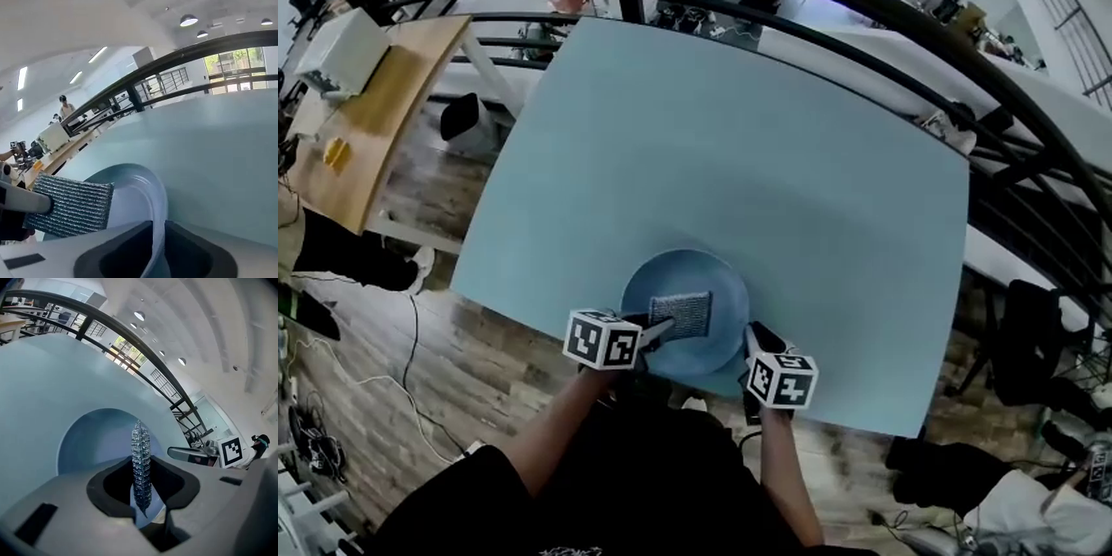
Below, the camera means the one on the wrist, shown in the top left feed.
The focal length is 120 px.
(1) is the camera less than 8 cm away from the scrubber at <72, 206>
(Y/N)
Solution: N
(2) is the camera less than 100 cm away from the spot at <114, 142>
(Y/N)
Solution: Y
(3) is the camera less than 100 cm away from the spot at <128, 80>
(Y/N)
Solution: Y
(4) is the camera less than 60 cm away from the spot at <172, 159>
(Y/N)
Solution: Y
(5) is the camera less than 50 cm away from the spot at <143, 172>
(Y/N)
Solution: Y
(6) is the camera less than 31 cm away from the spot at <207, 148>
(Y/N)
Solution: Y
